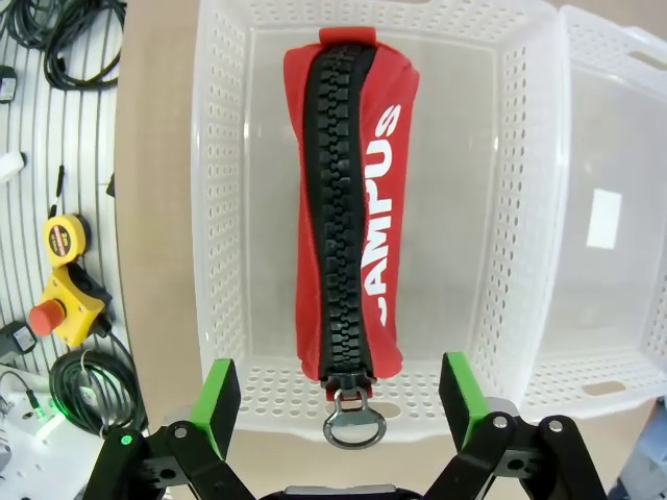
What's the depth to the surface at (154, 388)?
0.315 m
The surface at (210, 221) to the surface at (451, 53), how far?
0.208 m
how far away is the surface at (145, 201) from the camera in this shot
0.272 m
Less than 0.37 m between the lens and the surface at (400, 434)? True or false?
true
